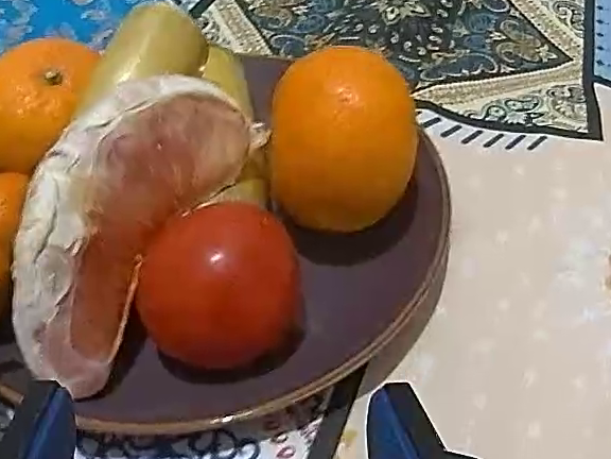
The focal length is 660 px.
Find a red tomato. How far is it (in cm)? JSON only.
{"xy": [221, 282], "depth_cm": 18.1}
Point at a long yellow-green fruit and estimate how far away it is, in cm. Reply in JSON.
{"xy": [146, 46], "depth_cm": 22.2}
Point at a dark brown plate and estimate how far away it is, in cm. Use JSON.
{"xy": [404, 259], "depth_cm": 21.0}
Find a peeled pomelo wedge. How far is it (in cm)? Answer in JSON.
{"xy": [120, 216], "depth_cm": 19.2}
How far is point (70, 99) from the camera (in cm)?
23.8
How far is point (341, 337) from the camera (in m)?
0.195
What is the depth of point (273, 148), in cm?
21.5
